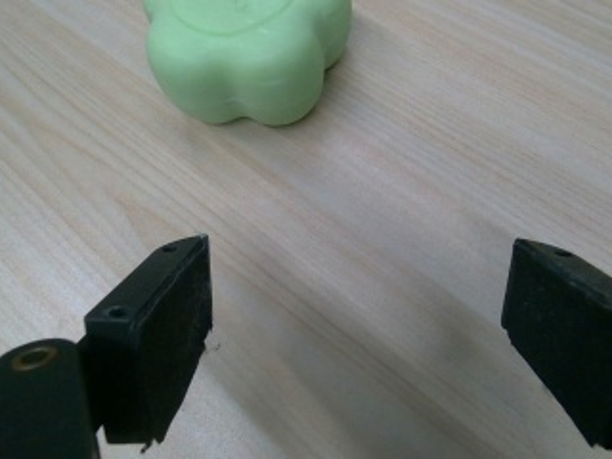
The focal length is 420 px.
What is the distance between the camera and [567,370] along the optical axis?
74 millimetres

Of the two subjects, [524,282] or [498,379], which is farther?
[498,379]

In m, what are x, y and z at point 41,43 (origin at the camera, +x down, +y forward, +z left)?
(-0.074, 0.165, 0.104)

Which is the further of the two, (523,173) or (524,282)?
(523,173)

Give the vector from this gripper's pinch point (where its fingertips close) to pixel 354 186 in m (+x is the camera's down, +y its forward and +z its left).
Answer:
(-0.020, 0.022, -0.004)

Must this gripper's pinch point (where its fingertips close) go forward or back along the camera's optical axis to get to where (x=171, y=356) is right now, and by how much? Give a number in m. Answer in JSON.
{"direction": "back", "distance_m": 0.039}

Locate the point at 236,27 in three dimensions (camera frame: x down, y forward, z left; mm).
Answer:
(-55, 114, 19)

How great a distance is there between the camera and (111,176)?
0.473 ft

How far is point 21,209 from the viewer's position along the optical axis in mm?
144

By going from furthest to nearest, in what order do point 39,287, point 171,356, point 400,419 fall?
point 39,287
point 400,419
point 171,356

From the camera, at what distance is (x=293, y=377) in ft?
0.391

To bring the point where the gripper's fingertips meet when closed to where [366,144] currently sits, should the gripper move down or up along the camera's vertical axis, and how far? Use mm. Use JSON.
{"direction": "up", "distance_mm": 35}

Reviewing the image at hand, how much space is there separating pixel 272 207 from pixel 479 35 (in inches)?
3.80

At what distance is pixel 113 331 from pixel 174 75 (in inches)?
3.20

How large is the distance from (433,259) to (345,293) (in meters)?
0.029

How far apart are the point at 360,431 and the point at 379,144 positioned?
3.46 inches

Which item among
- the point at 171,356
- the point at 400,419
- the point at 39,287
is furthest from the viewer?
the point at 39,287

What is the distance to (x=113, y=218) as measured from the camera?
0.458 feet

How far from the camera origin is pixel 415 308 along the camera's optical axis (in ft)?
0.398

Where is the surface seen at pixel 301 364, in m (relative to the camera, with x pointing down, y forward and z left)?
(0.039, 0.120, 0.001)

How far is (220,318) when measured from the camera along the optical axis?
12.6cm

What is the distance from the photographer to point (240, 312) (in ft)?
0.414

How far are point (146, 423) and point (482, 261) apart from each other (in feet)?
0.326

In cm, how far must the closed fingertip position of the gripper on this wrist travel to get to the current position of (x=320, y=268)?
1.8

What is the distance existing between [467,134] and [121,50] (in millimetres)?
132

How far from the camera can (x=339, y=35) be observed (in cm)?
12.9
